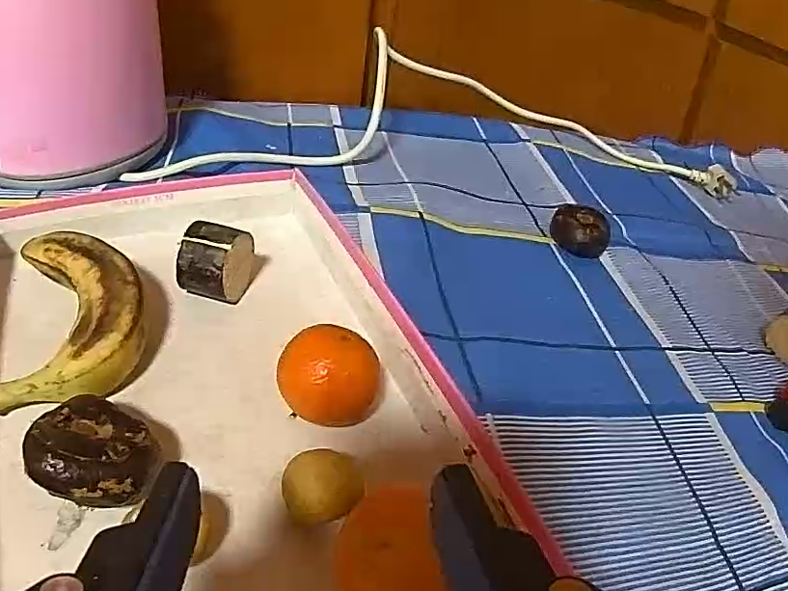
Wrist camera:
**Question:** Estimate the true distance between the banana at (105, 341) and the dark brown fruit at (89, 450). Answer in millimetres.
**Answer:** Roughly 63 mm.

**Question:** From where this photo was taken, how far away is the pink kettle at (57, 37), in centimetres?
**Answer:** That's 30.7 cm.

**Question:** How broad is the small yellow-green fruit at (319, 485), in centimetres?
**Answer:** Something like 2.7 cm.

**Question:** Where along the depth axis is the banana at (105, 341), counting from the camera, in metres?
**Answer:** 0.229 m, roughly.

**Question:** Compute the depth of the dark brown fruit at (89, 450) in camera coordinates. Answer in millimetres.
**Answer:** That's 177 mm.

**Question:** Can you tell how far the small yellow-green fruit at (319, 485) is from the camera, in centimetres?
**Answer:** It's about 18.7 cm away.

